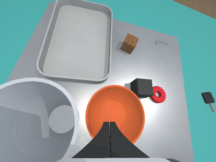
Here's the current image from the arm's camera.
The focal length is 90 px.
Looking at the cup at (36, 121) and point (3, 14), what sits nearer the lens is the cup at (36, 121).
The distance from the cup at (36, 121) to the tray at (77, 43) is 16cm.
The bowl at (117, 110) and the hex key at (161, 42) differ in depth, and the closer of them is the bowl.
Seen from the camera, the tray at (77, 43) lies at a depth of 21cm.
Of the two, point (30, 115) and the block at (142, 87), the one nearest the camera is point (30, 115).
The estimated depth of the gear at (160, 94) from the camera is 20cm.
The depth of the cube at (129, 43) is 20cm.
